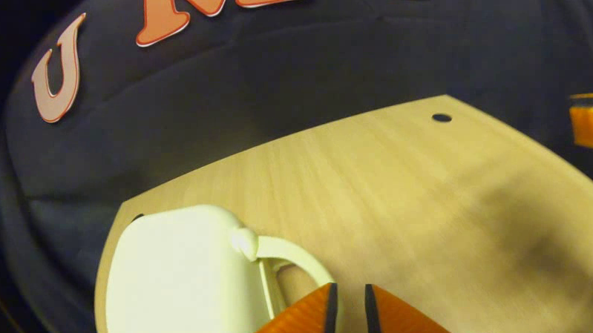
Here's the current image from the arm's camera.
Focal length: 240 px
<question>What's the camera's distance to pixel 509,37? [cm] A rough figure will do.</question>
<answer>About 31 cm</answer>
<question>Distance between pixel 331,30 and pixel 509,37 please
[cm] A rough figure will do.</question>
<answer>About 44 cm</answer>
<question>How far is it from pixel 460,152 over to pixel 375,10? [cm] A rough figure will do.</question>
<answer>About 41 cm</answer>
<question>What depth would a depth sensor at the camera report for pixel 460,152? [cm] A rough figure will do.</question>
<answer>About 35 cm</answer>
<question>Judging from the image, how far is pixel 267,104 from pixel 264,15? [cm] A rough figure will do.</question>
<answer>About 23 cm</answer>
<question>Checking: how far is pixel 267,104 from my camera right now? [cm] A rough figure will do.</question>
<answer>About 51 cm</answer>
